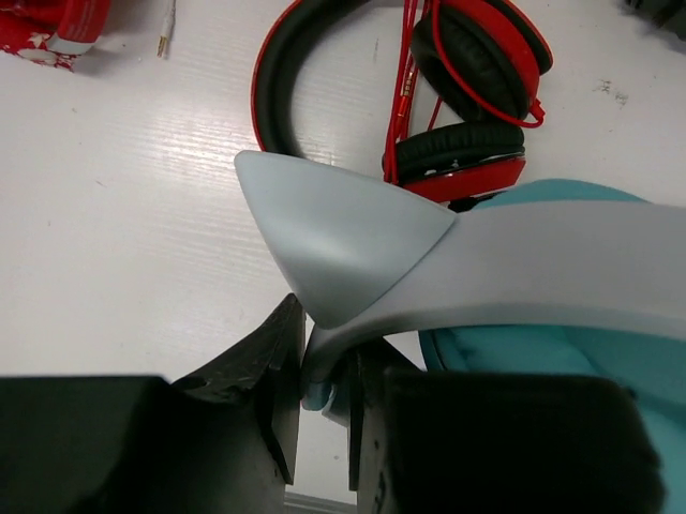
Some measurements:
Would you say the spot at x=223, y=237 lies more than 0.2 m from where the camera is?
Yes.
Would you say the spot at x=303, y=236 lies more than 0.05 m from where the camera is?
Yes.
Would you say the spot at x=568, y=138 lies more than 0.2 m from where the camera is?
Yes.
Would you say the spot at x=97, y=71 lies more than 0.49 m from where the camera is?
No.
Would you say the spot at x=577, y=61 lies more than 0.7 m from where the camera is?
No.
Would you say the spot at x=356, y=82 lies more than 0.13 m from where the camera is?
Yes.
